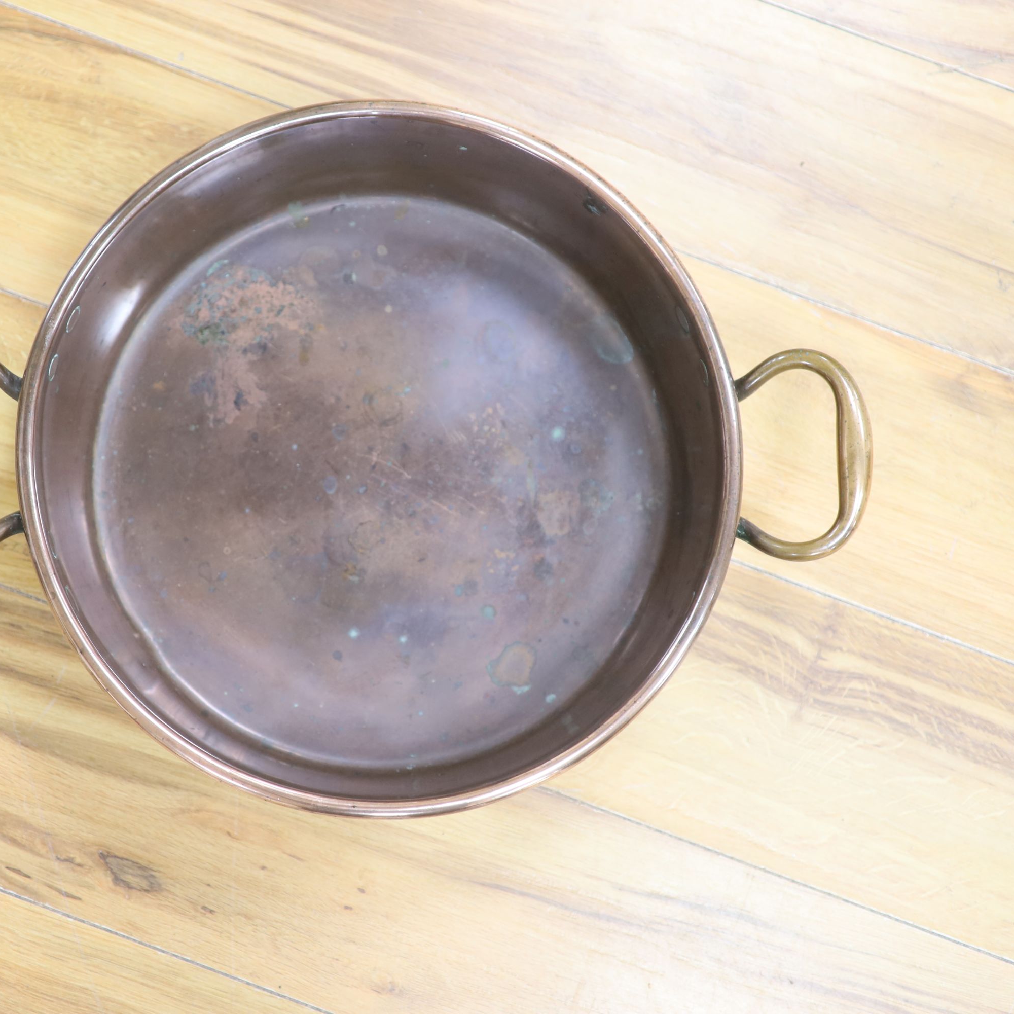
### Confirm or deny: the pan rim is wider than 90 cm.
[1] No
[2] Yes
1

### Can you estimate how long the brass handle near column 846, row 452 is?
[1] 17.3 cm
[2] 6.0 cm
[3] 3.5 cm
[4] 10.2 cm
4

